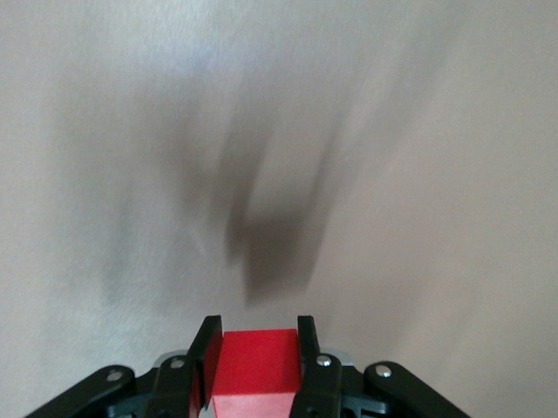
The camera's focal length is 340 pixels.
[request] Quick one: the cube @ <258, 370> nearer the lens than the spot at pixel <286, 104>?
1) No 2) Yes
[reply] 2
